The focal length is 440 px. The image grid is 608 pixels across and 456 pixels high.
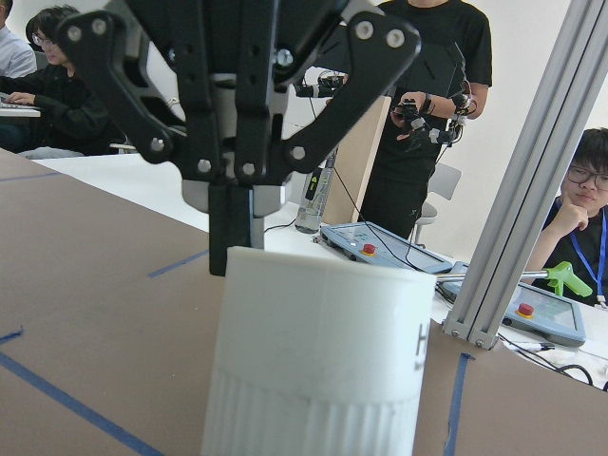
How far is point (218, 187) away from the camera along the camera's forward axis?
6.28 inches

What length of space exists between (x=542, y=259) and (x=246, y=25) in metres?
1.341

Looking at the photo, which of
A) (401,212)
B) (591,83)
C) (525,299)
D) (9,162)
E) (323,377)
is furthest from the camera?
(401,212)

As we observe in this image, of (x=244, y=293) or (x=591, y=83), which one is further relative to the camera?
(x=591, y=83)

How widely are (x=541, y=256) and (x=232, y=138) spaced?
1.317 metres

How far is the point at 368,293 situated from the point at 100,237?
628 mm

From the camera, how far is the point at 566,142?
499mm

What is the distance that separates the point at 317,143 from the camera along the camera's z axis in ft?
0.498

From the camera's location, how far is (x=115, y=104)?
5.98 inches

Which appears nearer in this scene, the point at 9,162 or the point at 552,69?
the point at 552,69

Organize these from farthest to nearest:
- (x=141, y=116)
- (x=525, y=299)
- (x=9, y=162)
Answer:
(x=525, y=299) > (x=9, y=162) > (x=141, y=116)

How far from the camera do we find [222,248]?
0.543 feet

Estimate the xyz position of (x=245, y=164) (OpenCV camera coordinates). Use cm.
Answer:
(-2.1, -2.2, 15.5)

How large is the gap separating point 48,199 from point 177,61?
71.8cm

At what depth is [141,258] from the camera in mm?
617

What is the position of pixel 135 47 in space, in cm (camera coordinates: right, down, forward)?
(-5.9, -6.2, 15.2)

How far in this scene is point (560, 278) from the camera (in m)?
1.069

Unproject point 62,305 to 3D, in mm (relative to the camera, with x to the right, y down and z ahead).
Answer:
(-263, 85, 474)

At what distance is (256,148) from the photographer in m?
0.152

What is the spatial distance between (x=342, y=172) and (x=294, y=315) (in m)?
1.184

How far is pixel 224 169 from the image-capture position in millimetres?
158

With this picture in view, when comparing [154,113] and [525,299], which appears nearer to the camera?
[154,113]

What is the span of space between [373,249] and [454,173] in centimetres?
110.5
